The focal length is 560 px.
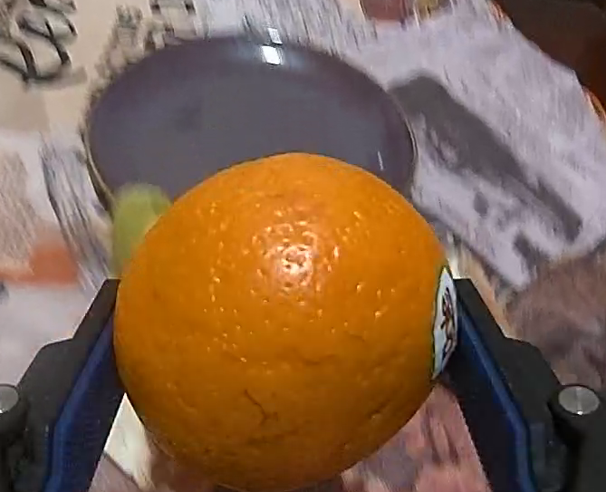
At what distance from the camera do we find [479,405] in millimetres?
91

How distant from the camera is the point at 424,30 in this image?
18.48 inches

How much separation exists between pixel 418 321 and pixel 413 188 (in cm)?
24.6

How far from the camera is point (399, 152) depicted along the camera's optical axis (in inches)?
12.92

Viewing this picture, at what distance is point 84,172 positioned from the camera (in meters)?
0.289

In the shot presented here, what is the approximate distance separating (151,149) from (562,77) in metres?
0.376

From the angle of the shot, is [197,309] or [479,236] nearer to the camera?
[197,309]

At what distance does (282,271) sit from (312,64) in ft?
1.027

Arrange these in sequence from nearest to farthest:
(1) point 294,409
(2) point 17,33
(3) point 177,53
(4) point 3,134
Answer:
(1) point 294,409 → (4) point 3,134 → (3) point 177,53 → (2) point 17,33

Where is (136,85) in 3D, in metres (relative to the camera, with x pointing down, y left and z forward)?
(-0.099, 0.105, 0.330)

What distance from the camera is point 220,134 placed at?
332mm

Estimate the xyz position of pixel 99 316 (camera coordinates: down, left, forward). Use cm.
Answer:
(1.4, 3.8, 10.1)

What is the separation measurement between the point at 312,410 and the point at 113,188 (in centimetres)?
22.1

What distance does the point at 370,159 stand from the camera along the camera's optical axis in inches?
13.04

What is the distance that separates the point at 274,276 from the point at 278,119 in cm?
27.8

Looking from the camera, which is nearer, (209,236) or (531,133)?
(209,236)

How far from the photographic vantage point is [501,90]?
0.421m

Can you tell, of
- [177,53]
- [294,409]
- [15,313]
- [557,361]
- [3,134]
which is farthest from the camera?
[177,53]

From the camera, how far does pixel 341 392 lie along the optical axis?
0.083m

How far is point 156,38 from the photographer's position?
0.422 m

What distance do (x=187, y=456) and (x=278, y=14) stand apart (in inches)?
17.60

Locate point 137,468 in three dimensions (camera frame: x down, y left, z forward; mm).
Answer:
(88, 62, 197)

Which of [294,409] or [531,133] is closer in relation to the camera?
[294,409]
